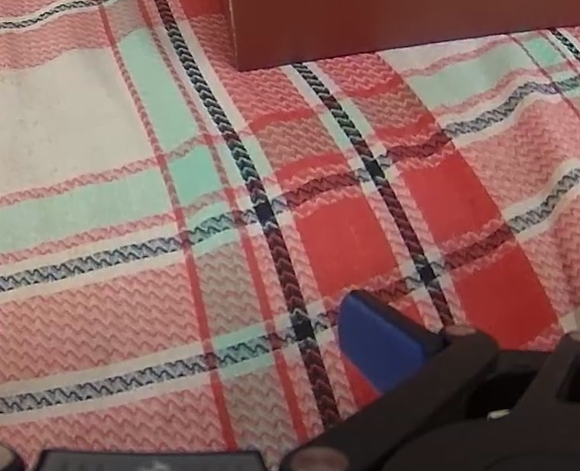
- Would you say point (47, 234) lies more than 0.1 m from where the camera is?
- Yes.
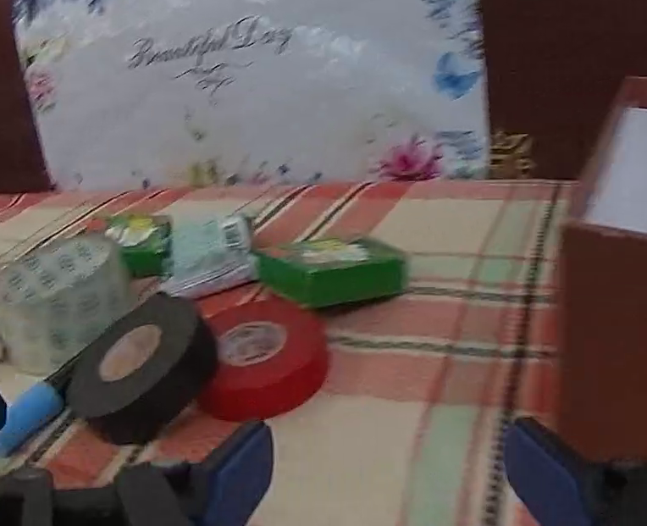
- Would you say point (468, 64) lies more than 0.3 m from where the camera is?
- Yes.
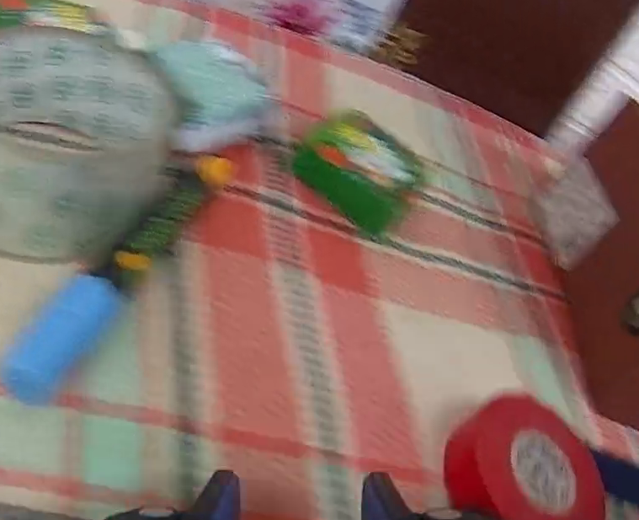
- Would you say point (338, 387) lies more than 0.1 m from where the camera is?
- Yes.
